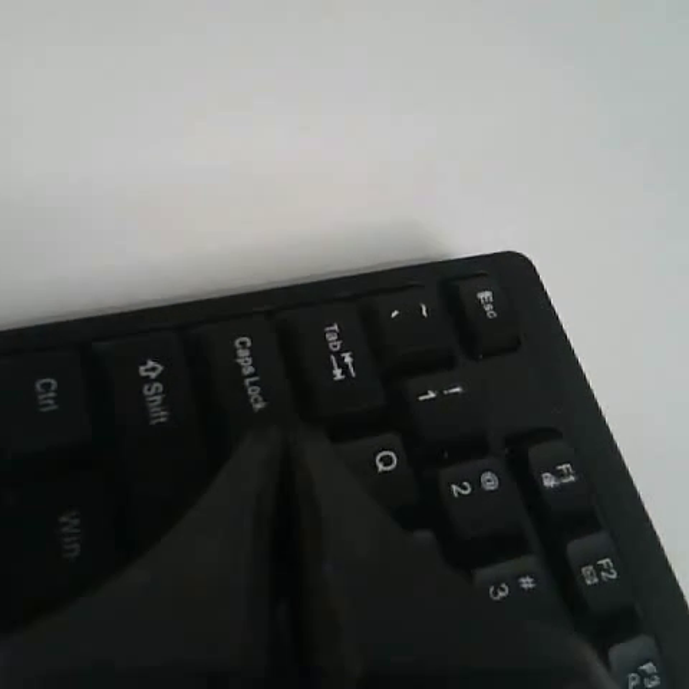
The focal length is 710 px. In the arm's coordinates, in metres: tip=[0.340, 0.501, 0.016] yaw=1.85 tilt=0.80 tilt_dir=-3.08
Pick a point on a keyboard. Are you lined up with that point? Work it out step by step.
Keyboard: pixel (53, 445)
Where the gripper would land if lowered straight down: (250, 533)
Offset right in the image ≈ -0.038 m
Offset up in the image ≈ 0.011 m
Image right, in the arm's axes = (cos(yaw), sin(yaw)) = (cos(1.85), sin(1.85)) = (-0.276, 0.961)
Image up, in the arm's axes = (-sin(yaw), cos(yaw)) = (-0.961, -0.276)
Move = offset right × image right + offset up × image up = -0.038 × (-0.276, 0.961) + 0.011 × (-0.961, -0.276) = (0.000, -0.040) m
Target = tip + move = (0.340, 0.501) + (0.000, -0.040) = (0.340, 0.461) m
Length of the move = √(0.000² + (-0.040)²) = 0.040 m
Lined up (within 0.02 m)? 0.040 ≥ 0.02, so no
